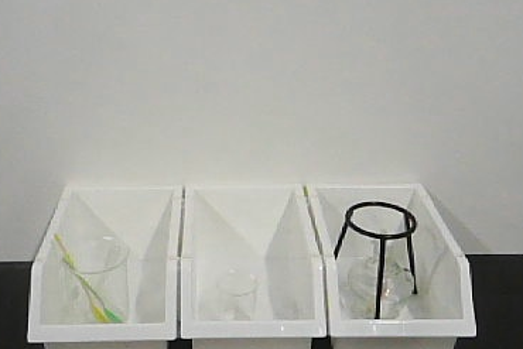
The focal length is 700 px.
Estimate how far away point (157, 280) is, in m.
0.91
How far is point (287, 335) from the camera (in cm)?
73.4
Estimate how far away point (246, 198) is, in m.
0.91
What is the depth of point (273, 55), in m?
0.85
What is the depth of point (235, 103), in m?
0.87
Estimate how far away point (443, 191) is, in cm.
92.9
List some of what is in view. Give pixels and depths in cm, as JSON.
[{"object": "clear round glass flask", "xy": [396, 281], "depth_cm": 85.2}, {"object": "yellow green stirring stick", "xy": [102, 314], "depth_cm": 83.0}, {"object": "small glass beaker", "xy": [236, 290], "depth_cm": 88.0}, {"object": "black wire tripod stand", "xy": [348, 223], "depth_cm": 92.0}, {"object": "large glass beaker", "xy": [91, 269], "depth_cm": 92.7}]
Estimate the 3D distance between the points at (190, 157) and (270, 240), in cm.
15.7
